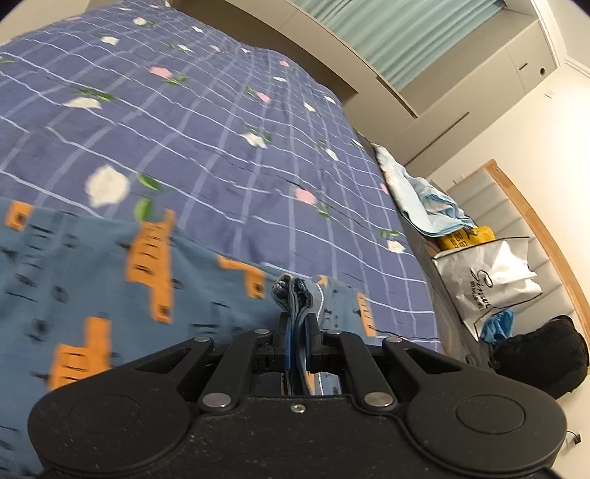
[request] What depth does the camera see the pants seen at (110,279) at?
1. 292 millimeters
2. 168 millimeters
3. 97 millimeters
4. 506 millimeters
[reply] 2.
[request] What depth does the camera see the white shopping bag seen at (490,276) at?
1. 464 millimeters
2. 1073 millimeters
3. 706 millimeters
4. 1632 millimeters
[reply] 3.
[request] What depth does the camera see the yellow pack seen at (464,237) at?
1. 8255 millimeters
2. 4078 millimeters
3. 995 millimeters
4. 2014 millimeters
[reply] 3.
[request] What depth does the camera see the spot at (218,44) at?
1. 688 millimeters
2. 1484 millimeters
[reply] 1.
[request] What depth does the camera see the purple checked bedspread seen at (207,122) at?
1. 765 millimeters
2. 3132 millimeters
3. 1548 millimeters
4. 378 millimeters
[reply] 4.
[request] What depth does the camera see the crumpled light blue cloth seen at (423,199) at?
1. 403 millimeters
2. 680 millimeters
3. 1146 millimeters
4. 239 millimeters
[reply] 3.
